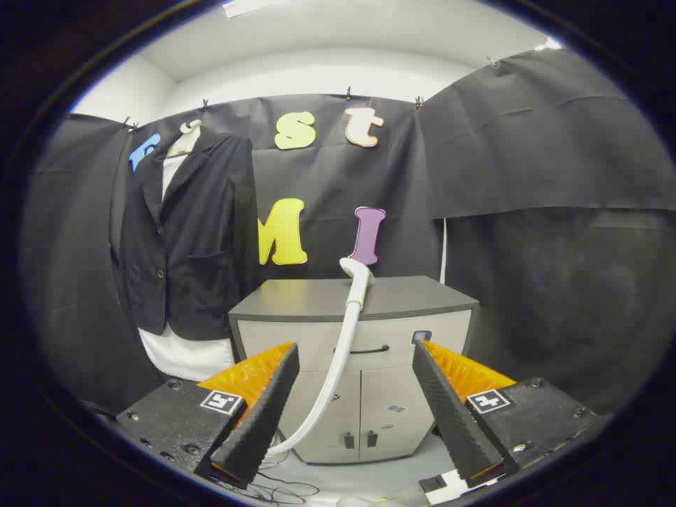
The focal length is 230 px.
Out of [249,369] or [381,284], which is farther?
[381,284]

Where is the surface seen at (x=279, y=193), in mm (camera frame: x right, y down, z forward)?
(-257, -293, 928)

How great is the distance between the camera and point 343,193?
3.197ft

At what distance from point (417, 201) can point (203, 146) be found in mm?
892

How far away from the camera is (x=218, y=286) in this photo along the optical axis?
0.478 m

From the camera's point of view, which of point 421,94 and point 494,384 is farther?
point 421,94

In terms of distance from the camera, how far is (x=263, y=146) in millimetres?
905

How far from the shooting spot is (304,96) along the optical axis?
2.928 feet

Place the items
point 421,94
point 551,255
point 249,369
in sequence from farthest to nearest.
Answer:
point 421,94
point 551,255
point 249,369

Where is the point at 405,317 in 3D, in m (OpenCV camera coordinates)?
(0.130, 0.143, 0.409)

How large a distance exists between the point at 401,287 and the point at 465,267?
17.48 inches

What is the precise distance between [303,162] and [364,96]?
1.846 feet

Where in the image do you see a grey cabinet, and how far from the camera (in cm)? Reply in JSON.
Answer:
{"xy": [353, 367], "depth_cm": 42.1}

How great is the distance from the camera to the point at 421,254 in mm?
985

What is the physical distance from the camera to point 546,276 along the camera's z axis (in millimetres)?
458

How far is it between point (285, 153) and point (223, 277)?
72.7 cm

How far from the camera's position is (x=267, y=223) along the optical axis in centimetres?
91.2

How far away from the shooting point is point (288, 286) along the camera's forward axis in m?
0.619
